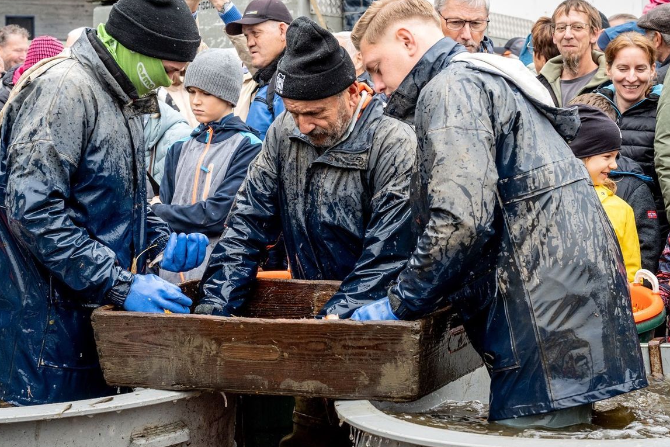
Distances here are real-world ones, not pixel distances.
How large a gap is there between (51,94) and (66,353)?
35.0 inches

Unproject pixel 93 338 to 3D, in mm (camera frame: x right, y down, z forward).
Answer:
(-860, 410, 3663)

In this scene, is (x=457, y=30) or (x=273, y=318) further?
(x=457, y=30)

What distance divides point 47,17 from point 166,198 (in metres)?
15.9

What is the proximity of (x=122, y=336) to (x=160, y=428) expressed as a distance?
32 cm

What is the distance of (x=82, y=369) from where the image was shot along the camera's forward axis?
3607 mm

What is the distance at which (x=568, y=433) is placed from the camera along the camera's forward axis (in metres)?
3.19

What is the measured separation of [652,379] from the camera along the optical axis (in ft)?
14.0

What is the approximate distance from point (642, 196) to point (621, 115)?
692 millimetres

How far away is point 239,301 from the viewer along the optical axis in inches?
161

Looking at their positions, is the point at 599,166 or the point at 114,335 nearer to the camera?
the point at 114,335

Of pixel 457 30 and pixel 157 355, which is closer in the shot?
pixel 157 355

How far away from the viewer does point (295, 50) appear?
3842mm

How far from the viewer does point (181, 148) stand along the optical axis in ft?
18.3

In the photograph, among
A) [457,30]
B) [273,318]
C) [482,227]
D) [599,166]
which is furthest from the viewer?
[457,30]

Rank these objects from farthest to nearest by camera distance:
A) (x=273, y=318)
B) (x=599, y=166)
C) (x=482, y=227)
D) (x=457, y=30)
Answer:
1. (x=457, y=30)
2. (x=599, y=166)
3. (x=273, y=318)
4. (x=482, y=227)

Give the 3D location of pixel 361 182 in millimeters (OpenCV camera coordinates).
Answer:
(96, -151, 3835)

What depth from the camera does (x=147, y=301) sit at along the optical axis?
3468 millimetres

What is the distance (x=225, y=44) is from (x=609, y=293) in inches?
294

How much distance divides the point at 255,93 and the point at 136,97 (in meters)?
3.03

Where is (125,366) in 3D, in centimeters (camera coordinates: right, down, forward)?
(-69, 47, 341)

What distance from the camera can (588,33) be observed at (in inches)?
261

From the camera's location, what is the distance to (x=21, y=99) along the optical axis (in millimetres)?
3522
